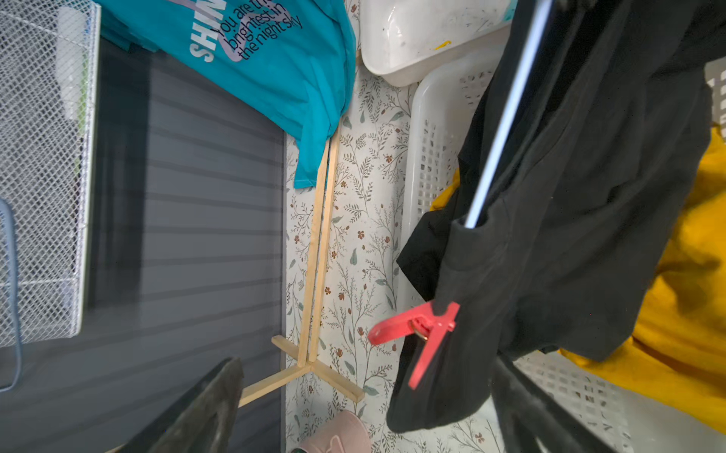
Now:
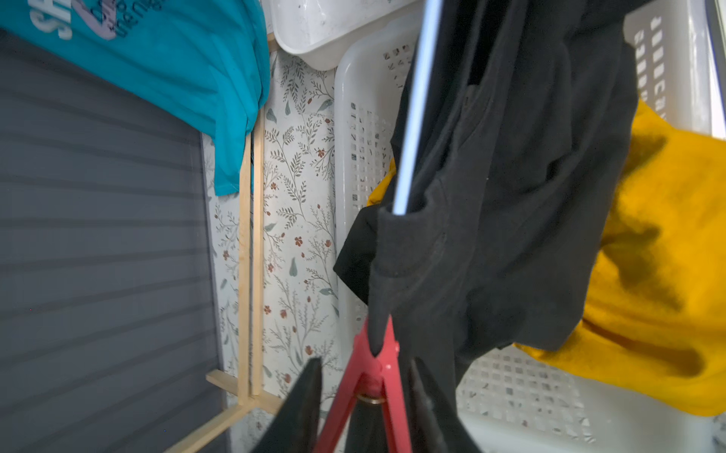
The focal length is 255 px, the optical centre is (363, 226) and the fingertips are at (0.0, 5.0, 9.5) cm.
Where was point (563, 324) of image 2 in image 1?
[611, 339]
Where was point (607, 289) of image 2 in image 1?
[662, 313]
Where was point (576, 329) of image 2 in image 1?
[623, 344]
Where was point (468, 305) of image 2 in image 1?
[518, 310]
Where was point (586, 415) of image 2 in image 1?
[627, 429]
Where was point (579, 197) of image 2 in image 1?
[639, 223]
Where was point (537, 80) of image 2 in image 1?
[613, 112]
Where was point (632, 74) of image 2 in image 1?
[707, 114]
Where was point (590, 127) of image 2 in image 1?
[656, 159]
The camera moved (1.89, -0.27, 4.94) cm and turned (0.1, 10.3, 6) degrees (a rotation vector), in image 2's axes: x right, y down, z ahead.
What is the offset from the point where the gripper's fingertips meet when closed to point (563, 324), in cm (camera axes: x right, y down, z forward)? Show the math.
In image 1: (611, 339)
Lens distortion: small, but non-square pixels can throw off triangulation
Estimated depth ~ 18.5 cm
Right of the camera ~ 14.6 cm
Down from the camera ~ 6.7 cm
Offset = (right, down, depth) - fingertips = (14.6, 6.7, 18.5) - (0.0, 5.0, 9.5) = (14.6, 1.7, 9.0) cm
Is that point where the fingertips would close? no
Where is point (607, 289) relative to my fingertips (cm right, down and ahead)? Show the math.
In image 1: (662, 313)
Lens distortion: small
Without the rotation = (662, 313) rotated by (-0.1, -10.3, -6) degrees = (577, 275)
Disparity in x = 577 - 607 = -30 px
Pixels from centre = 577 - 363 = 214 px
Depth = (focal length * move right - pixels from centre * move ahead) / disparity = (255 * 1.89 - 214 * 4.94) / (-30) = (481.95 - 1057.16) / (-30) = -575.21 / (-30) = 19.2 cm
Right of the camera ~ 18.5 cm
Down from the camera ~ 4.5 cm
Offset = (right, down, depth) - fingertips = (18.5, 4.5, 19.2) - (0.0, 5.0, 9.5) = (18.5, -0.5, 9.7) cm
Is that point where the fingertips would close? no
